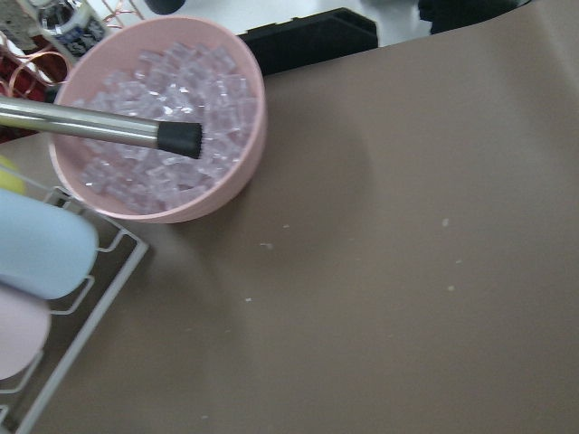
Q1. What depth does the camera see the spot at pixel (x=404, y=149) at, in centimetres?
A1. 40.8

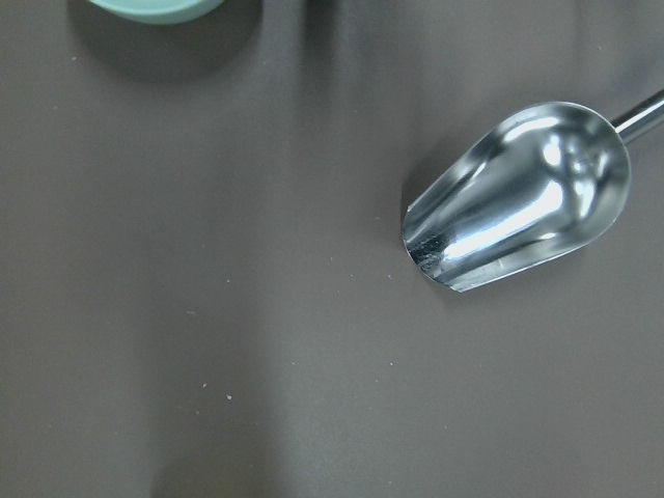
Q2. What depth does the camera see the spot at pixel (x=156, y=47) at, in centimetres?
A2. 33.5

